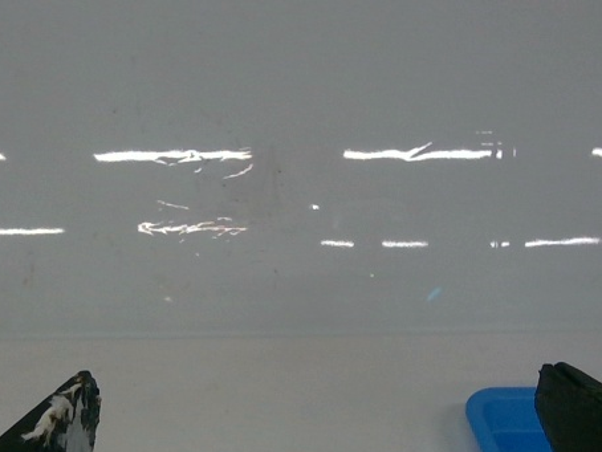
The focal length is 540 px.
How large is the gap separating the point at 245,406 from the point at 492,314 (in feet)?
1.012

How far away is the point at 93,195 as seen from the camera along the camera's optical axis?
1.903 ft

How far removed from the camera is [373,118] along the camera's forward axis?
0.594 metres

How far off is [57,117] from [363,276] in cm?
37.4

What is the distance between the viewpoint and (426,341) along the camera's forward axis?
575 millimetres

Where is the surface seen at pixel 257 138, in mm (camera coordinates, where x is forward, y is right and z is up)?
(587, -47, 93)

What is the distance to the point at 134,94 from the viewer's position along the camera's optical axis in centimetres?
57.7

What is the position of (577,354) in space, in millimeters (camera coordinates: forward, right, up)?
(560, 286, -134)

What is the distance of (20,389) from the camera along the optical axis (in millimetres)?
496

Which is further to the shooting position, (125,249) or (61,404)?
(125,249)

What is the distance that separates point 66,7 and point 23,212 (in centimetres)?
22.2

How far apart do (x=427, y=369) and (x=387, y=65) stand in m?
0.320

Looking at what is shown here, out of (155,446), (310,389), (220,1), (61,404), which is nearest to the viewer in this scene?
(61,404)

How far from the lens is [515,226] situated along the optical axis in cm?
61.5

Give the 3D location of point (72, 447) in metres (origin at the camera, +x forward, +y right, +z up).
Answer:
(0.081, -0.036, -0.035)

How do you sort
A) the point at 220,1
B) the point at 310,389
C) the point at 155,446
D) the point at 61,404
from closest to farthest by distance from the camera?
the point at 61,404
the point at 155,446
the point at 310,389
the point at 220,1

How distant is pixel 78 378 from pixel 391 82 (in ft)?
1.803

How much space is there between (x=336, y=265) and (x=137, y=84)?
29.0cm

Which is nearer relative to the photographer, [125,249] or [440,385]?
[440,385]

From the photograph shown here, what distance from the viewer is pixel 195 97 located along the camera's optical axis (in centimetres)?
58.1

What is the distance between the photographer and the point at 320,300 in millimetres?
605

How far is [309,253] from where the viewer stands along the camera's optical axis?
600mm
